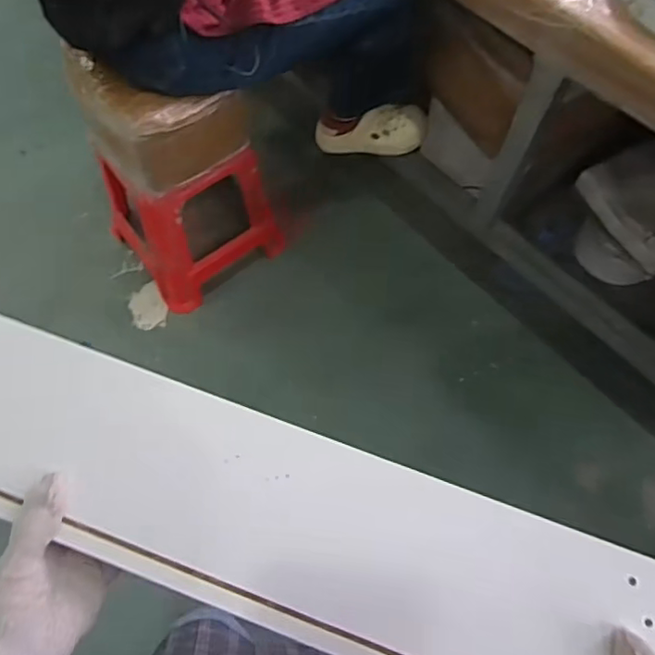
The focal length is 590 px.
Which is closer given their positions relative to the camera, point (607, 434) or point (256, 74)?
point (256, 74)

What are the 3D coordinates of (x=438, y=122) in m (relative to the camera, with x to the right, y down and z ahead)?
(0.284, -0.537, 1.586)

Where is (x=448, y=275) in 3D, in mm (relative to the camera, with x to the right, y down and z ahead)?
(314, -141, 1628)

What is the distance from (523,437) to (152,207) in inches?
41.69

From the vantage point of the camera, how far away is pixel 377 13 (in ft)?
3.454

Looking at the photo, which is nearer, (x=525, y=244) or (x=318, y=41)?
(x=318, y=41)

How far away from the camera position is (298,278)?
1663mm

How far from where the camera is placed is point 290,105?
1573 millimetres

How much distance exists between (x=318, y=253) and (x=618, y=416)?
32.79 inches

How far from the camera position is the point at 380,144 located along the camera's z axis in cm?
146.9

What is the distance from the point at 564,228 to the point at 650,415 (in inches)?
21.95

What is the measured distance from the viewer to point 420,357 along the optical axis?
1.643 metres

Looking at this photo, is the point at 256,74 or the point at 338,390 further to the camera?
the point at 338,390

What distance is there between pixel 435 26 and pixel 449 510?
1185mm

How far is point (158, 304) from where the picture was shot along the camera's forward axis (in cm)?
159.7

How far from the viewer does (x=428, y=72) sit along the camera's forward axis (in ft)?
4.629

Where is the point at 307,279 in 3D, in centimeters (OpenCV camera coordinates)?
(-6.1, -13.5, 166.6)

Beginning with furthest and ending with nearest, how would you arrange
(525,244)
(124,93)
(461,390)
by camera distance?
1. (461,390)
2. (525,244)
3. (124,93)

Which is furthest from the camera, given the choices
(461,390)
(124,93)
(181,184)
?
(461,390)

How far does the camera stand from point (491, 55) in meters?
1.135

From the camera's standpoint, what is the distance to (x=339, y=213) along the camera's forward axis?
167.5cm

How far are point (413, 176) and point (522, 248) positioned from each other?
35.5 cm

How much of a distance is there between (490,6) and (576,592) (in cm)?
93.0
